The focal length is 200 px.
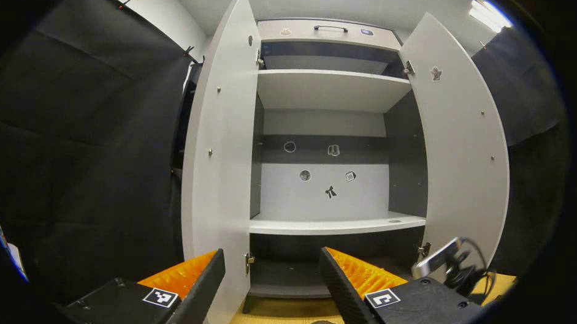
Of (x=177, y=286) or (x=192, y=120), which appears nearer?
(x=177, y=286)

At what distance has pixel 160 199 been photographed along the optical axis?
75.0cm

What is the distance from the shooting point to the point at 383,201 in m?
0.734

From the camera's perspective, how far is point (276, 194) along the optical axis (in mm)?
754

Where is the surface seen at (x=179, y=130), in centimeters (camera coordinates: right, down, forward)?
(-56.1, -18.7, 88.9)

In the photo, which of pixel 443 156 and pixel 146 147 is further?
pixel 146 147

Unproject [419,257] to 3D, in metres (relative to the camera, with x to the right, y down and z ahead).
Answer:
(0.398, 0.322, 0.425)

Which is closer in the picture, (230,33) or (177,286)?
(177,286)

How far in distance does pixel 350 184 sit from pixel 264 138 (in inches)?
15.87

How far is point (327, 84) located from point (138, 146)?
2.689 ft

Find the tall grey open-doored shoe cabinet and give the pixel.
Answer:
[327, 145]

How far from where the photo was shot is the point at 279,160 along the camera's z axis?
30.18 inches

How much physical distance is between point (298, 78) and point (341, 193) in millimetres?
507

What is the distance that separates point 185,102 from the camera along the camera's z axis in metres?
0.947

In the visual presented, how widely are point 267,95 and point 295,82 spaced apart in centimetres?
13.9

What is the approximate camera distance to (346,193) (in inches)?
29.33

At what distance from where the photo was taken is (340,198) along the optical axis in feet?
2.441

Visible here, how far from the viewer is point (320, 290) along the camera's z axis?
0.493m
